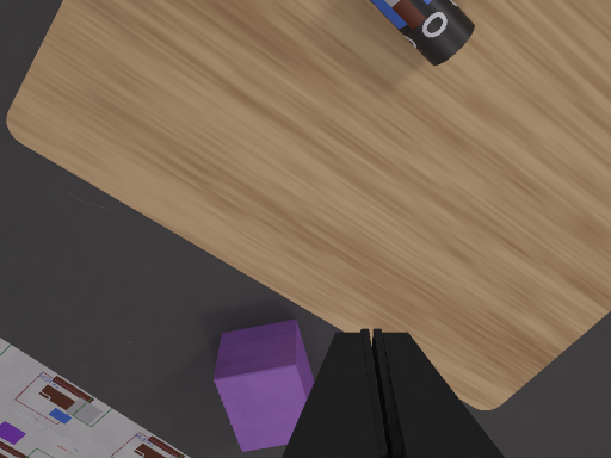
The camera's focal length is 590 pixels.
the surface at <35, 396> depth estimate: 1.215 m.
sensor-to-battery @ <429, 25> distance: 0.264 m.
lens-to-surface at <575, 154> distance: 0.321 m.
the box @ <263, 382> distance from viewpoint: 0.338 m.
